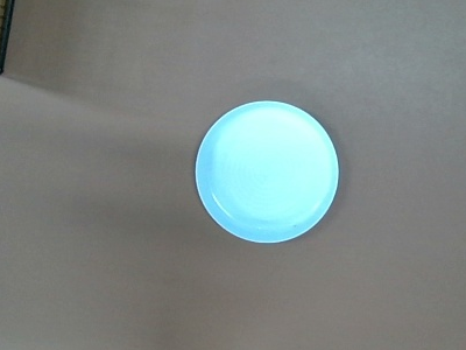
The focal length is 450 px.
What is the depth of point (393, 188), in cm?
58.6
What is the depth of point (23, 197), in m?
0.647
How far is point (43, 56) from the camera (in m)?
0.589
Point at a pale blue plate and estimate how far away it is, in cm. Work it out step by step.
Location: (267, 162)
Endpoints: (196, 172), (338, 172)
Span in pixels = 338 - 196 = 142 px
Actual span ≈ 18.4 cm
Depth = focal length × actual span / span in pixels = 450 × 18.4 / 142 = 58.3 cm
